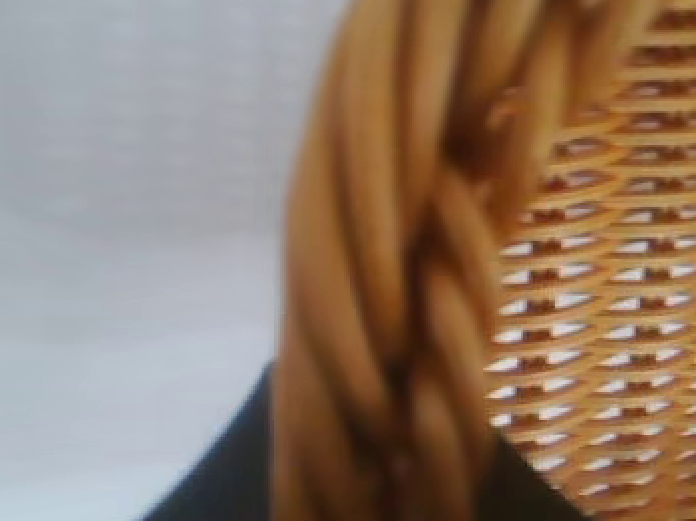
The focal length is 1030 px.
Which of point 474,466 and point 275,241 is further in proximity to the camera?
point 275,241

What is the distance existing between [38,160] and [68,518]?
0.294ft

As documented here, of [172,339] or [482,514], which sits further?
[172,339]

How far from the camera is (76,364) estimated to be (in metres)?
0.241

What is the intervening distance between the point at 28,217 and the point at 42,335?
28mm

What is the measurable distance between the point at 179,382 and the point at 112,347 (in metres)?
0.019

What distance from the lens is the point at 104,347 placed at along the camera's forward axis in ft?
0.792

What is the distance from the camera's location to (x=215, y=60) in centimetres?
22.6

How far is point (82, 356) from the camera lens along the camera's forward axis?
0.241 metres

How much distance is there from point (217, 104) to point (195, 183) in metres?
0.019

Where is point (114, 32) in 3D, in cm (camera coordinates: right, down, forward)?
(-5.0, -4.8, 21.8)

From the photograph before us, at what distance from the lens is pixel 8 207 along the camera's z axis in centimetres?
22.3

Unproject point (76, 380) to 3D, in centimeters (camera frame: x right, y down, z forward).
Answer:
(-6.3, 2.8, 24.2)

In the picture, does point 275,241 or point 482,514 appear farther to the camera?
point 275,241

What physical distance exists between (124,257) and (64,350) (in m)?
0.026

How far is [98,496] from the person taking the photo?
254mm

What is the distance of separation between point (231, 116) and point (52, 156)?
0.040 meters

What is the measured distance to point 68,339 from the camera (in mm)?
238

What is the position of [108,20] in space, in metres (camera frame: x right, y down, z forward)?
(-0.051, -0.051, 0.216)

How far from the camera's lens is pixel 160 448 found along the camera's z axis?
25.5 cm

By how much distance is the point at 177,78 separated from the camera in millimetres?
225
